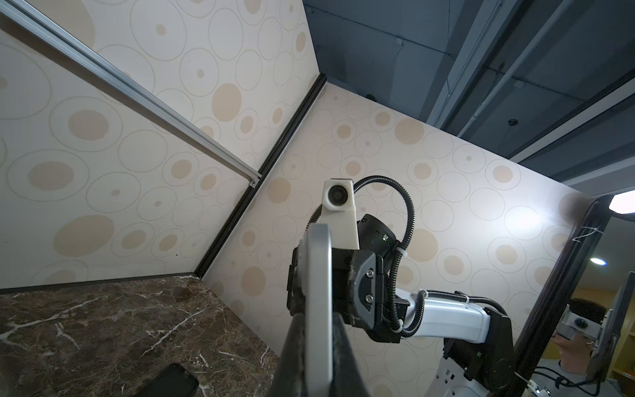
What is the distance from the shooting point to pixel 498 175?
748 millimetres

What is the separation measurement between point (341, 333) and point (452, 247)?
0.81 meters

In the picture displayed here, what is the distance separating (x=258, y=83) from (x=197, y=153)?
0.897 feet

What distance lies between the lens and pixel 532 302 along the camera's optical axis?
0.67 meters

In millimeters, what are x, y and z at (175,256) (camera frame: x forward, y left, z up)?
(773, 485, -189)

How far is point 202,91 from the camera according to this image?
561 mm

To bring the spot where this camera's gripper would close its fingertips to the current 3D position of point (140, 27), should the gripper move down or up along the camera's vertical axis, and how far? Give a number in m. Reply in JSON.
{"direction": "up", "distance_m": 0.342}

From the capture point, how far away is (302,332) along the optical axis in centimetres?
8.0

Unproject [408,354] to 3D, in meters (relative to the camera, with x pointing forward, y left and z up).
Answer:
(0.709, -0.299, -0.468)

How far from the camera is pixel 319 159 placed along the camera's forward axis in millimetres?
903

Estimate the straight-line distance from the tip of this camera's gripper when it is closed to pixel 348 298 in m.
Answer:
0.10

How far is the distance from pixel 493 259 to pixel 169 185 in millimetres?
1007

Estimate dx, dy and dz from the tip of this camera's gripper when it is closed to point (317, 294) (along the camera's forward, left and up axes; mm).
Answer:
(-24, -2, 22)

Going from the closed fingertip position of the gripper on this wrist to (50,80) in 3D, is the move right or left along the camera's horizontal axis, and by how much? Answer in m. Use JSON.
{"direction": "left", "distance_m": 0.425}

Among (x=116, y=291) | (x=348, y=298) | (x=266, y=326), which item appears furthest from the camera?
(x=266, y=326)

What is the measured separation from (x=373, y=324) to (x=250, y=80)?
0.68 m

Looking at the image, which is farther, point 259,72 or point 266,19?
point 259,72

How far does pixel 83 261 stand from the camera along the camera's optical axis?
21.03 inches

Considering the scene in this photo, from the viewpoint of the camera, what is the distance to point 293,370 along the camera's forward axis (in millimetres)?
64

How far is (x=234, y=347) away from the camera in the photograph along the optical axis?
63.3 cm

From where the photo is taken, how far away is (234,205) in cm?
90.8

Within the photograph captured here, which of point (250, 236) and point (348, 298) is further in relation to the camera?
point (250, 236)

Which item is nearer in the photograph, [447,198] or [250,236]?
[447,198]

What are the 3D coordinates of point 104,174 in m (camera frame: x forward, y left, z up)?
(0.484, 0.458, 0.048)

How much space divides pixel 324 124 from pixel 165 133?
0.58m

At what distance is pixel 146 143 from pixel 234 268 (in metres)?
0.54

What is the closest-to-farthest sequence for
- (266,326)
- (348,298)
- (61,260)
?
1. (348,298)
2. (61,260)
3. (266,326)
